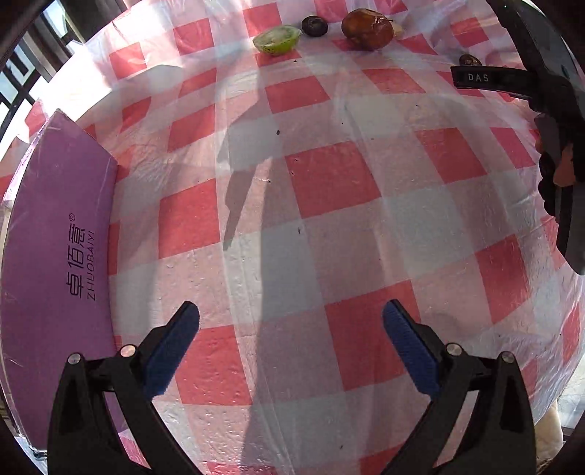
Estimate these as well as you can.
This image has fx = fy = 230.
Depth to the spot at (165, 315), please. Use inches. 5.5 in.
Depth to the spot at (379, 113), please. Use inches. 6.6 in.
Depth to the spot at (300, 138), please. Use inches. 6.6 in.
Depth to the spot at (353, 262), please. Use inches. 5.2 in.
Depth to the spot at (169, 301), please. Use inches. 5.6 in.
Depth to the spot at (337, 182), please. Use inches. 5.9 in.
